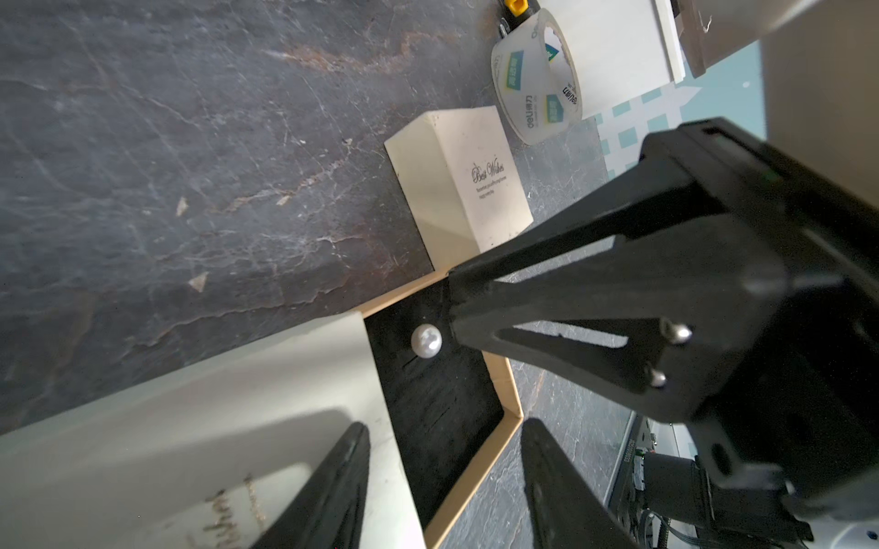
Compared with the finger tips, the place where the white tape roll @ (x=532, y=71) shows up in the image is higher.
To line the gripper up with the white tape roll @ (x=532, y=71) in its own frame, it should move 8.0cm to the right and 11.0cm up.
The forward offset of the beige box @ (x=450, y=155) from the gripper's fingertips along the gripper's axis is 10.2cm.
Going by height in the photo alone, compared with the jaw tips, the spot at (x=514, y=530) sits lower.
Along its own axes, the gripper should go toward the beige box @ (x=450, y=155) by 0.4cm to the right and 6.5cm up.
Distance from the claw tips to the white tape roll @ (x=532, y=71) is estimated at 28.9cm.
